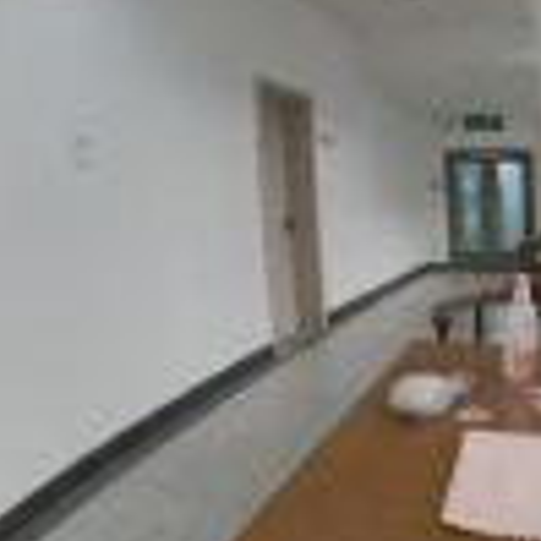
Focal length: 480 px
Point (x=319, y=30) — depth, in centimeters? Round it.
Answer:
430 cm
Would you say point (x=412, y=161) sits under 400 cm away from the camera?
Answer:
No
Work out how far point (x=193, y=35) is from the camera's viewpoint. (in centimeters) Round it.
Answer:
273 cm
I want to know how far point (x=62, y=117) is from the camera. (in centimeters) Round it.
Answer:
193 cm
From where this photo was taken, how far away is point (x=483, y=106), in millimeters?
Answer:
6405 mm
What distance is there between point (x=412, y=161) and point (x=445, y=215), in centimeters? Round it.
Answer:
107 cm
